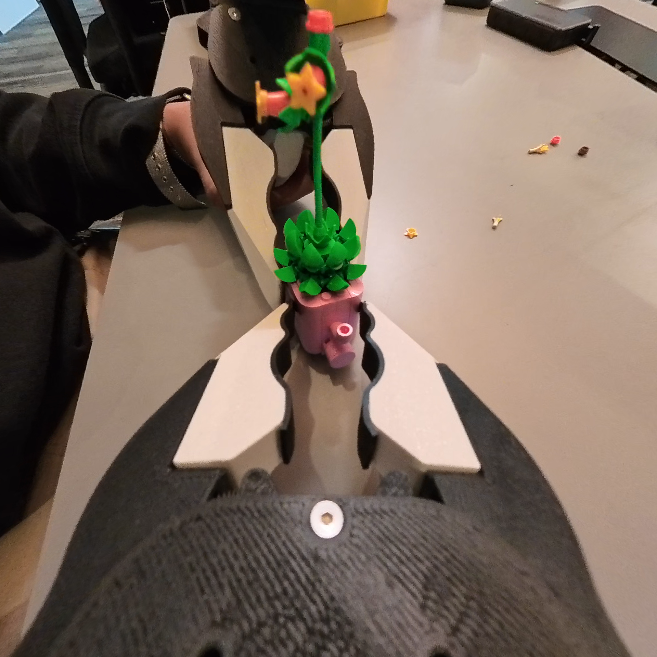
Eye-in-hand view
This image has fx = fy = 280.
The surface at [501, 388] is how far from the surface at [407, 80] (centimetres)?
~40.5 centimeters.
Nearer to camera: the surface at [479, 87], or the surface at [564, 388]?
The surface at [564, 388].
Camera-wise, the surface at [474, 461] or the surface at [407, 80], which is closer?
The surface at [474, 461].
